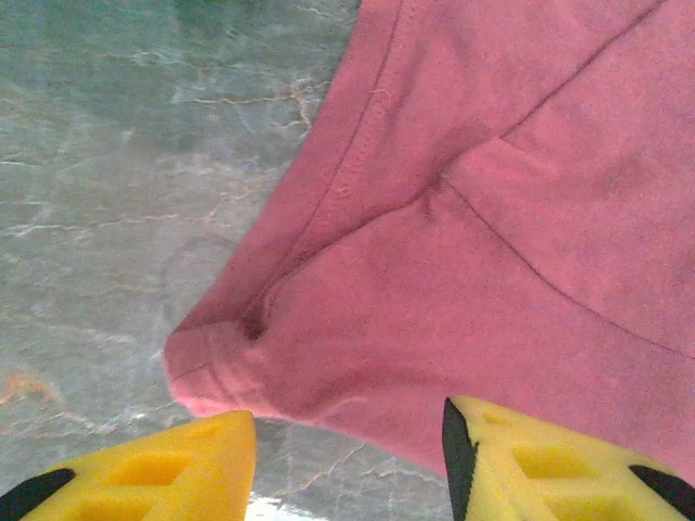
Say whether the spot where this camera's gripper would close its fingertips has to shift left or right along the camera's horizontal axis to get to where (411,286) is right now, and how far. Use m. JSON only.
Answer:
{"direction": "right", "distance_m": 0.025}

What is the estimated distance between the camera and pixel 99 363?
151 mm

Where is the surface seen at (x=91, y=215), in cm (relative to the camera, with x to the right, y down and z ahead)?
(-8.9, -1.6, 15.0)

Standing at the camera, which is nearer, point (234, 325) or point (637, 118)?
point (234, 325)

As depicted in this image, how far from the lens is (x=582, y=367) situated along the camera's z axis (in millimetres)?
174

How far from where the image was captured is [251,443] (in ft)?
0.301

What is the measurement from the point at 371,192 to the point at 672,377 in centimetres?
14.9

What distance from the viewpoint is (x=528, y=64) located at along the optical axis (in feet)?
0.555

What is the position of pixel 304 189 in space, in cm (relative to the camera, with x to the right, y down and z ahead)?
(-1.4, -2.7, 15.9)

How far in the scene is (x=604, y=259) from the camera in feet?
0.572

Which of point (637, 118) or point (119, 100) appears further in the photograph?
point (637, 118)

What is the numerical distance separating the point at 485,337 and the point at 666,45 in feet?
0.471

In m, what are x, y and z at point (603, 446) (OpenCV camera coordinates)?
(0.042, 0.030, 0.068)

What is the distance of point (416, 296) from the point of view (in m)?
0.164

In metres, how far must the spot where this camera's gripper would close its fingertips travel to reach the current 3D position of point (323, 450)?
0.077

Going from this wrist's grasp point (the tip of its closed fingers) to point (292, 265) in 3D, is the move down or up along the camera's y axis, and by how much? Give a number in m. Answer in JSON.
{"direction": "up", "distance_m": 0.033}

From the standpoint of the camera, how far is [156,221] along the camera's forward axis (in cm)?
15.3

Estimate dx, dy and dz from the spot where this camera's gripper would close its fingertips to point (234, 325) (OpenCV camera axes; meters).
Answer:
(-0.038, -0.013, 0.052)

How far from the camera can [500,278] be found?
169mm

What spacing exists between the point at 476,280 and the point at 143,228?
12.6 centimetres

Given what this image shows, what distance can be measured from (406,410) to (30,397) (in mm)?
134

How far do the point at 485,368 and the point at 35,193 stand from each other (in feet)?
0.584

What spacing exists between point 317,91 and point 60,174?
9.6 centimetres

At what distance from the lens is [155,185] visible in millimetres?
152
